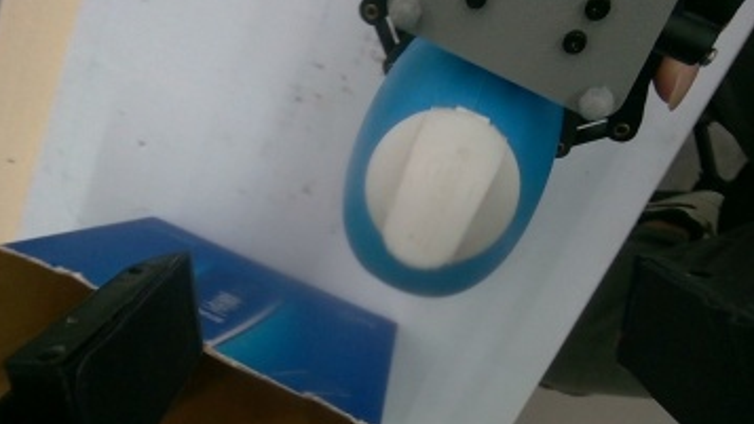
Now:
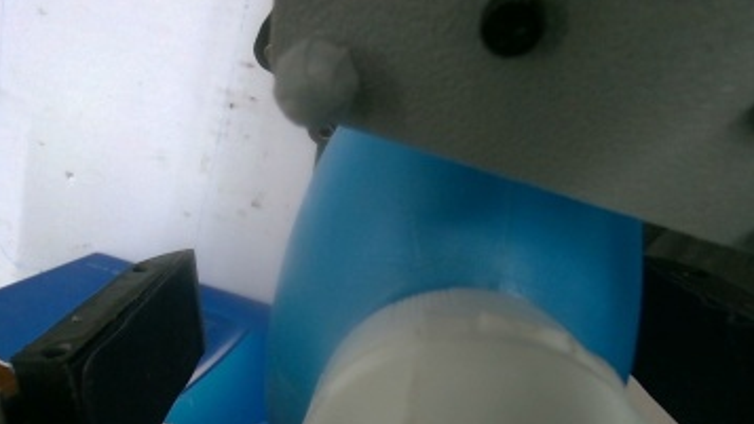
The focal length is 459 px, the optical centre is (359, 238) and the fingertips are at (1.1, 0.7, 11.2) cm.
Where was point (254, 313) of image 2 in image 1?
[291, 288]
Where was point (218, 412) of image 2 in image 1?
[268, 355]
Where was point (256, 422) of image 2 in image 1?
[299, 369]
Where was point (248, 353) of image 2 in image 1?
[287, 317]
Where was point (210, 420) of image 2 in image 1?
[262, 359]
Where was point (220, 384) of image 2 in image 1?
[267, 336]
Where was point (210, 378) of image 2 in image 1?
[257, 330]
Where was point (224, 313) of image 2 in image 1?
[264, 282]
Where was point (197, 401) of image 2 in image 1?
[250, 344]
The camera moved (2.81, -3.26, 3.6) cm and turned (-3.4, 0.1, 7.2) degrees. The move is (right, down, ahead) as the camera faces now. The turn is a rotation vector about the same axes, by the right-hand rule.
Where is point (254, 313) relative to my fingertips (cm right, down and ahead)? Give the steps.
Match in image 1: (291, 288)
Lens distortion: small
With the camera's turn undone = (291, 288) rotated by (3.4, -0.1, -7.2) degrees = (296, 269)
Parallax in y = 269 − 313 = -44 px
Pixels from centre = 269 − 238 = 31 px
Depth = (focal length × move down − pixels from centre × move ahead) ÷ parallax = (459 × (-3.26) − 31 × 3.6) ÷ (-44) = (-1496.34 − 111.6) ÷ (-44) = -1607.94 ÷ (-44) = 36.5 cm
Right of the camera = (x − centre x) × depth ÷ focal length = (254 − 359) × 36.5 ÷ 459 = -8.3 cm
Down from the camera = (y − centre y) × depth ÷ focal length = (313 − 238) × 36.5 ÷ 459 = 6.0 cm
Offset = (right, down, depth) − fingertips = (-8.3, 6.0, 36.5) − (1.1, 0.7, 11.2) = (-9.4, 5.3, 25.3) cm
Would closing now pinch that exact spot? no
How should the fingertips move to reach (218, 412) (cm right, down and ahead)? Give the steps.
Match in image 1: (268, 355)
Lens distortion: small
With the camera's turn undone = (268, 355) rotated by (3.4, -0.1, -7.2) degrees = (282, 337)
Parallax in y = 337 − 412 = -75 px
Pixels from centre = 337 − 238 = 99 px
Depth = (focal length × move down − pixels from centre × move ahead) ÷ parallax = (459 × (-3.26) − 99 × 3.6) ÷ (-75) = (-1496.34 − 356.4) ÷ (-75) = -1852.74 ÷ (-75) = 24.7 cm
Right of the camera = (x − centre x) × depth ÷ focal length = (218 − 359) × 24.7 ÷ 459 = -7.6 cm
Down from the camera = (y − centre y) × depth ÷ focal length = (412 − 238) × 24.7 ÷ 459 = 9.4 cm
Offset = (right, down, depth) − fingertips = (-7.6, 9.4, 24.7) − (1.1, 0.7, 11.2) = (-8.7, 8.7, 13.5) cm
Would closing now pinch that exact spot? no
